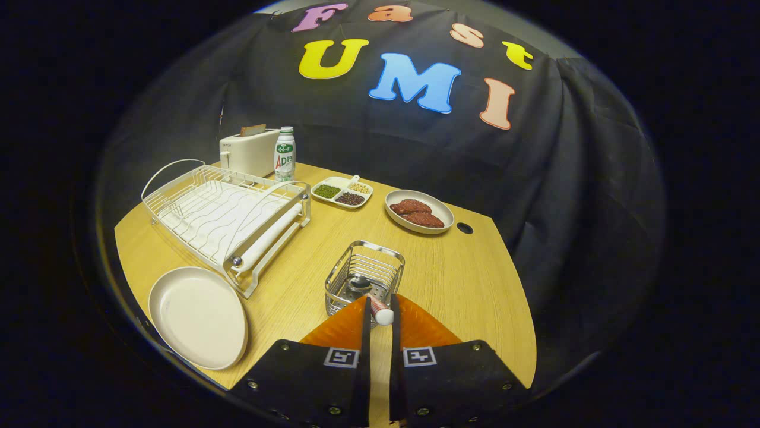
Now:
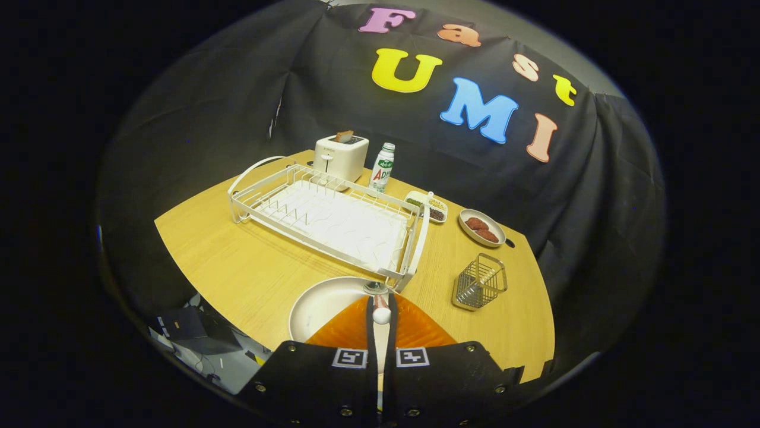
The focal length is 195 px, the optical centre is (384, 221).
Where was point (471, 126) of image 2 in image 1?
[406, 99]
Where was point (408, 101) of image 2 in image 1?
[335, 86]
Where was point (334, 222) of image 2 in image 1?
[220, 217]
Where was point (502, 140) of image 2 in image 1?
[447, 110]
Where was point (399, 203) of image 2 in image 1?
[286, 187]
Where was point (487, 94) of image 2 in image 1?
[422, 64]
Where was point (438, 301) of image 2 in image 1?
[306, 312]
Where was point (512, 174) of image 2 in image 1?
[466, 147]
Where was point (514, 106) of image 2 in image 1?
[456, 72]
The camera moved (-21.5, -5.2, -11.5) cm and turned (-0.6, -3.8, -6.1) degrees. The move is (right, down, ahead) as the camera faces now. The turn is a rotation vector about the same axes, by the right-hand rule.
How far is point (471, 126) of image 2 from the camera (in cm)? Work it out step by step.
Same point in image 1: (406, 99)
Lens distortion: too large to triangulate
Depth by eye ≈ 74.1 cm
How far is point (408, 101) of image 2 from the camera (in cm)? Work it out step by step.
Same point in image 1: (335, 86)
Lens distortion: too large to triangulate
Depth by eye ≈ 74.2 cm
